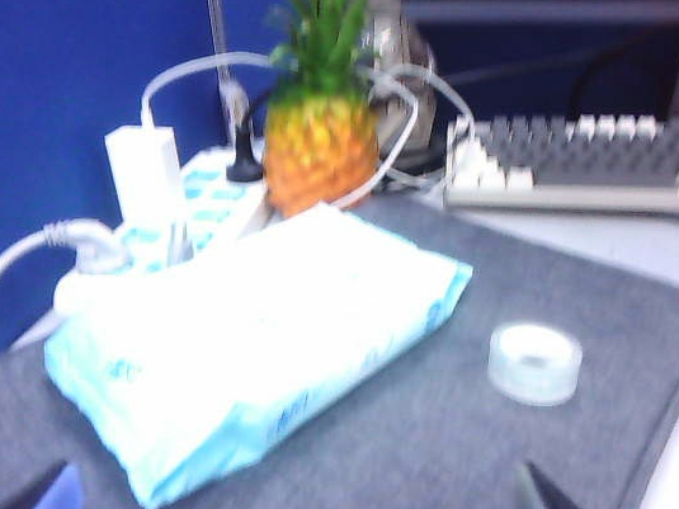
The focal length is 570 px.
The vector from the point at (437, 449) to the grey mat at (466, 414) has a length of 0.03 m.
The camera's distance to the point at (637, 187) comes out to 0.49 m.
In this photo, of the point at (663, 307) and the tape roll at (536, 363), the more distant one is the point at (663, 307).
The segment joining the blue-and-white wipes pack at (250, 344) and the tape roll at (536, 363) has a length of 0.15 m.
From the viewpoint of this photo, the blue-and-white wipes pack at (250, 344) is 0.27 m away.
